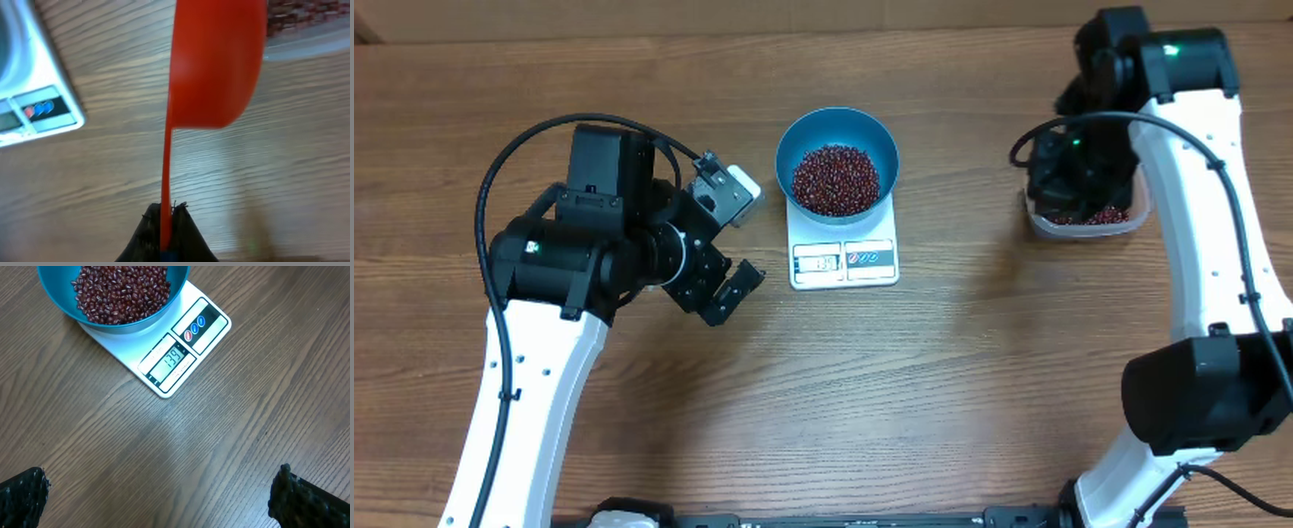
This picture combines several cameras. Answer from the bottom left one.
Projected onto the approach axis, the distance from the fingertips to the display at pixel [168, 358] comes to 0.248m.
